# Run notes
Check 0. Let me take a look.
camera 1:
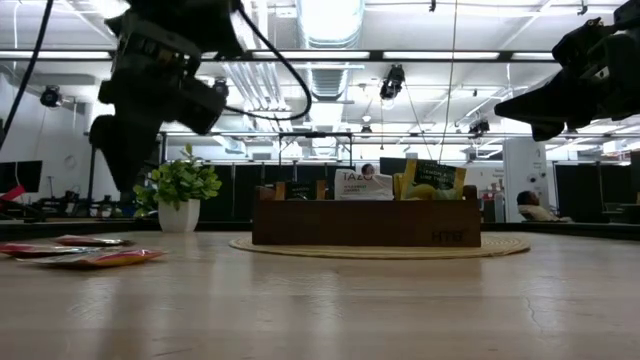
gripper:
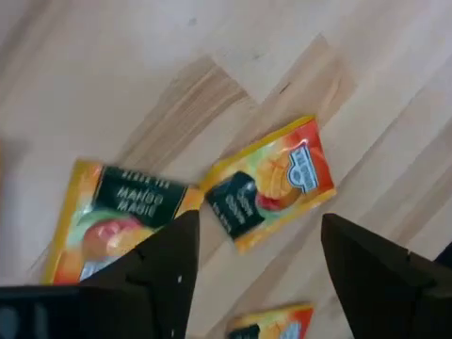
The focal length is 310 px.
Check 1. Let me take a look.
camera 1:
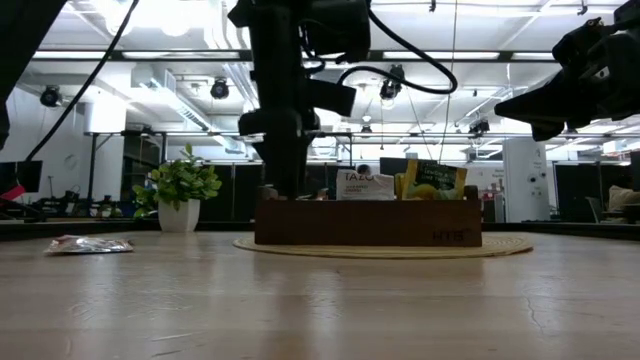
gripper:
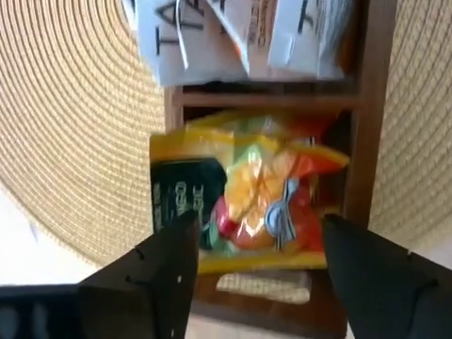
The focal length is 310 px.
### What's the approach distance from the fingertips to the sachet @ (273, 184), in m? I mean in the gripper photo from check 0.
0.077

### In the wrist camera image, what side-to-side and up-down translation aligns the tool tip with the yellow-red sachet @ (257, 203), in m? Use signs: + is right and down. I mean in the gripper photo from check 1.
-0.002, -0.002

